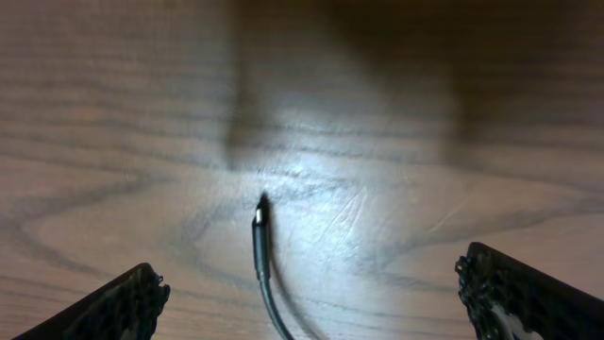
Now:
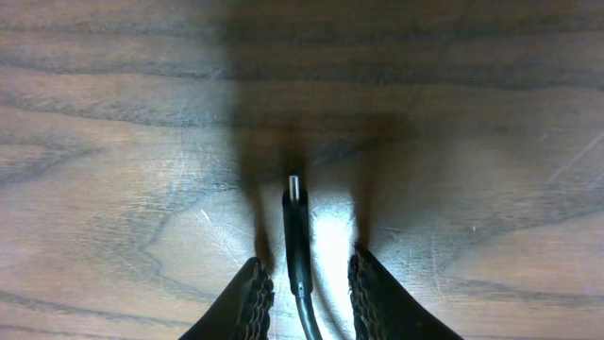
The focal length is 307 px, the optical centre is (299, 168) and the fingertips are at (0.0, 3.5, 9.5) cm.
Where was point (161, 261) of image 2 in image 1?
[201, 251]
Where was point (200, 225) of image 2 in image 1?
[229, 229]
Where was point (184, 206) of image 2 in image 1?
[221, 217]
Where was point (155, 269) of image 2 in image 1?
[195, 256]
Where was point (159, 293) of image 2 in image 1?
[194, 273]
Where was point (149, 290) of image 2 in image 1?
[188, 270]
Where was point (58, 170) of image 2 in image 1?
[144, 189]
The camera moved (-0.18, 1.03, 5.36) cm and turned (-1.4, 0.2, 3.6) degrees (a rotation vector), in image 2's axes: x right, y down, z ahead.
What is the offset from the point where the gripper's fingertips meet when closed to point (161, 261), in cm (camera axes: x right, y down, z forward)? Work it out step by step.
Match in image 1: (201, 251)
Lens distortion: small
Corrected for the turn = (201, 251) rotated by (1.4, -0.2, -3.6) degrees = (206, 249)
Parallax in x = 206 − 161 = 45 px
Pixels from centre = 206 − 299 = -93 px
Depth = (focal length × move right − pixels from centre × move ahead) ÷ parallax = (307 × (-0.18) − (-93) × 5.36) ÷ 45 = (-55.26 − (-498.48)) ÷ 45 = 443.22 ÷ 45 = 9.8 cm
Right of the camera = (x − centre x) × depth ÷ focal length = (161 − 299) × 9.8 ÷ 307 = -4.4 cm
Down from the camera = (y − centre y) × depth ÷ focal length = (261 − 168) × 9.8 ÷ 307 = 3.0 cm
From the fingertips = (right, down, depth) − fingertips = (-4.4, 3.0, 9.8) − (0.0, 3.5, 9.5) = (-4.4, -0.5, 0.3) cm
Between the fingers? maybe
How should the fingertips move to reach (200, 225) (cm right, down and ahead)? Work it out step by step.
Match in image 1: (229, 229)
Lens distortion: small
Corrected for the turn = (229, 229) rotated by (1.4, -0.2, -3.6) degrees = (232, 226)
Parallax in x = 232 − 200 = 32 px
Pixels from centre = 232 − 299 = -67 px
Depth = (focal length × move right − pixels from centre × move ahead) ÷ parallax = (307 × (-0.18) − (-67) × 5.36) ÷ 32 = (-55.26 − (-359.12)) ÷ 32 = 303.86 ÷ 32 = 9.5 cm
Right of the camera = (x − centre x) × depth ÷ focal length = (200 − 299) × 9.5 ÷ 307 = -3.1 cm
Down from the camera = (y − centre y) × depth ÷ focal length = (225 − 168) × 9.5 ÷ 307 = 1.8 cm
From the fingertips = (right, down, depth) − fingertips = (-3.1, 1.8, 9.5) − (0.0, 3.5, 9.5) = (-3.1, -1.7, 0.0) cm
Between the fingers? maybe
